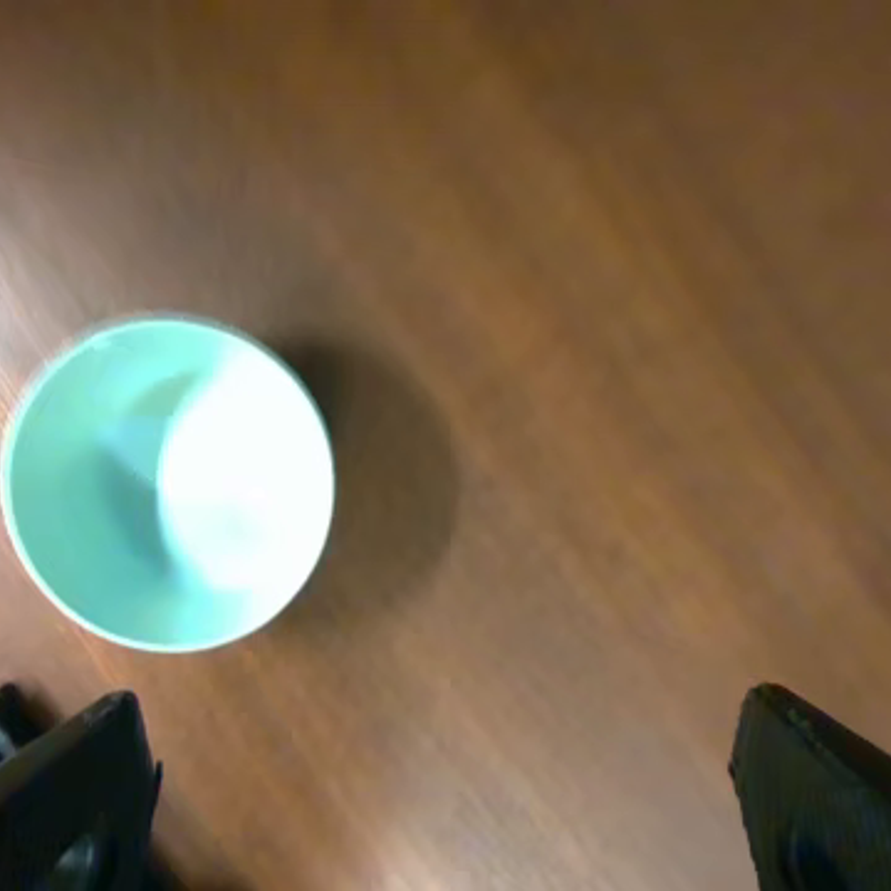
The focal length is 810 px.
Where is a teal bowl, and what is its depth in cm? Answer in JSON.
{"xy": [167, 461], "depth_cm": 33.5}
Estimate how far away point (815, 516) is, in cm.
32.9
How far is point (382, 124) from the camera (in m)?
0.326
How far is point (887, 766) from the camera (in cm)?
7.2
